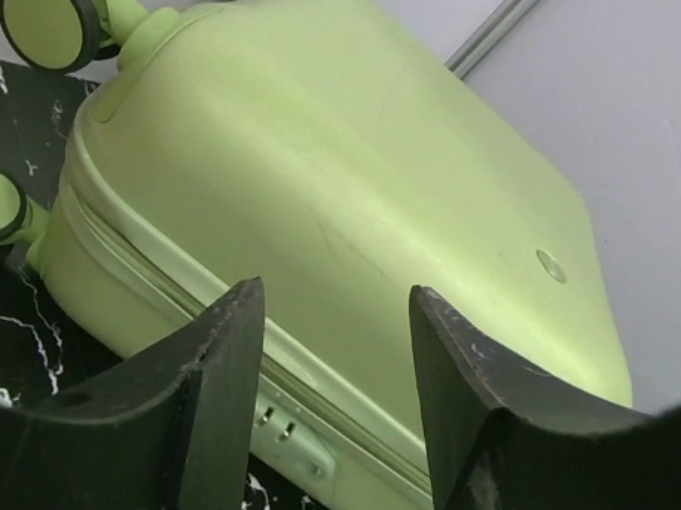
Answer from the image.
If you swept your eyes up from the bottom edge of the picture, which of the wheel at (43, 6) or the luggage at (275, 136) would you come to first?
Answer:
the luggage
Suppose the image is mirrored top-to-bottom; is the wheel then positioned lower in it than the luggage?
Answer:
yes
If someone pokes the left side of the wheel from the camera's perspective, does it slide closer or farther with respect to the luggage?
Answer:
closer
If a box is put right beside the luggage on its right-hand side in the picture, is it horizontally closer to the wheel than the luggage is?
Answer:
no
